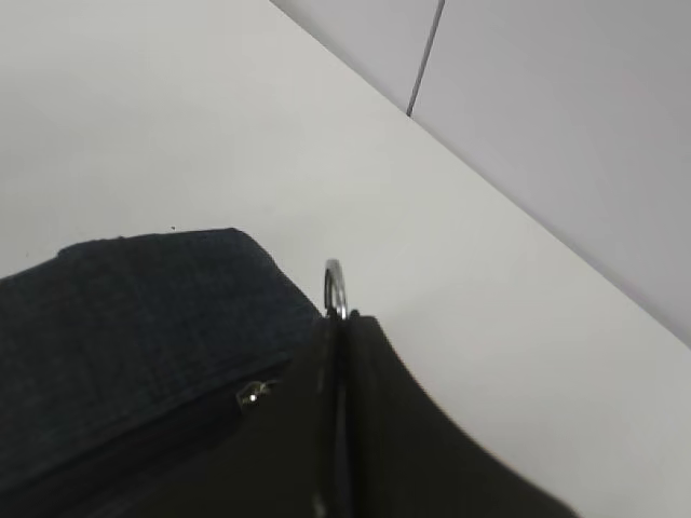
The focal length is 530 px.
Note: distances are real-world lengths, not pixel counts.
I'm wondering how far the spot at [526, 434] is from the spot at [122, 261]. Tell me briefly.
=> Close to 27 centimetres.
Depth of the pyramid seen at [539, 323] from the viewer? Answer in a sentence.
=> I don't see the pyramid anywhere in the frame.
